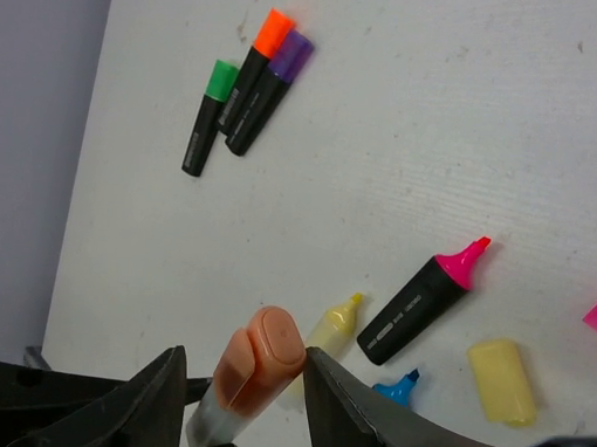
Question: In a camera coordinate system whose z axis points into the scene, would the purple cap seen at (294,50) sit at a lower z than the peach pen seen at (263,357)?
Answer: No

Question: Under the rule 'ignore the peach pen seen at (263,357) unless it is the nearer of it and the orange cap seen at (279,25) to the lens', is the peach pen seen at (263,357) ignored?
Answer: No

